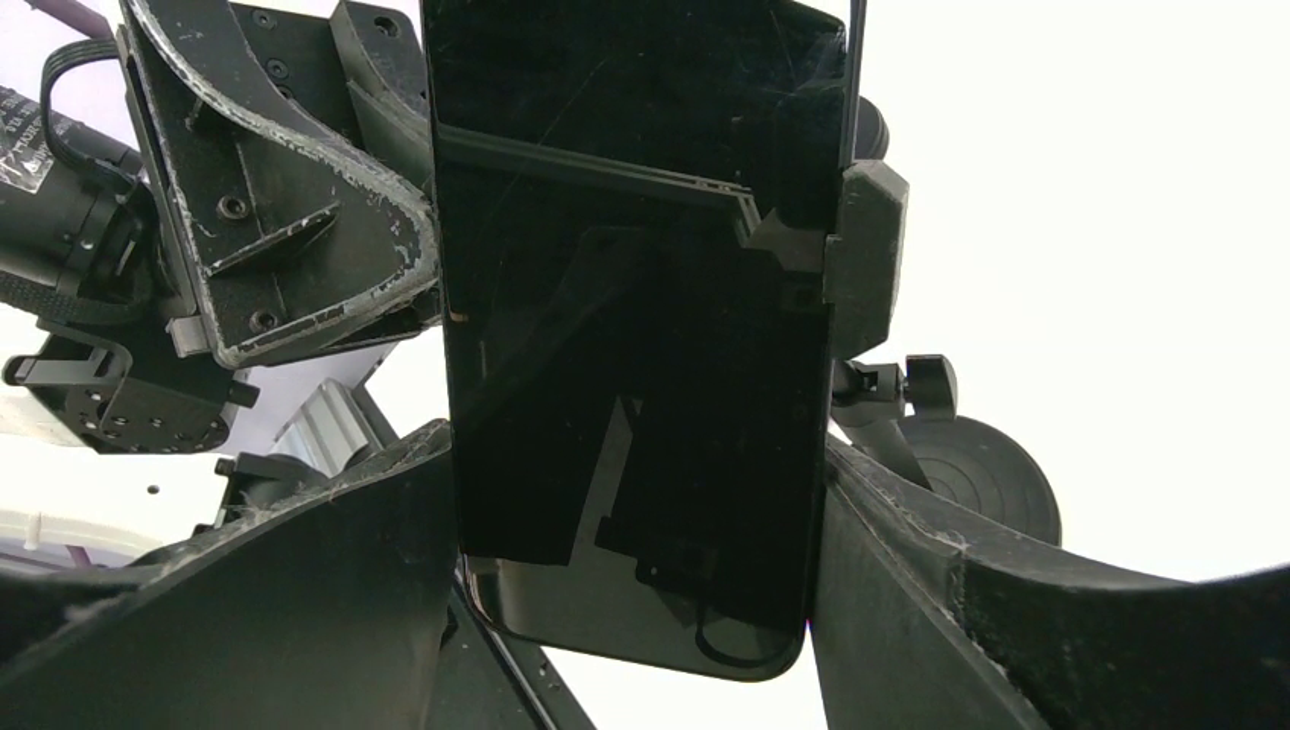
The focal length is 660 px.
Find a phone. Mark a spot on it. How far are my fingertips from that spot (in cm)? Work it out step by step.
Where the fingertips would meet: pixel (629, 443), depth ≈ 14.9 cm
Phone: pixel (638, 117), depth ≈ 9.6 cm
Ahead = object depth - fingertip depth = 9.6 - 14.9 = -5.3 cm
Right of the fingertips ≈ 0.2 cm
Down from the fingertips ≈ -5.4 cm
Total distance = sqrt(ahead^2 + right^2 + down^2) = sqrt((-5.3)^2 + 0.2^2 + (-5.4)^2) = 7.6 cm
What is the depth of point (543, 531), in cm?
11.9
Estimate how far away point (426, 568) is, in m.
0.12
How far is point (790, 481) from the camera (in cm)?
10.9
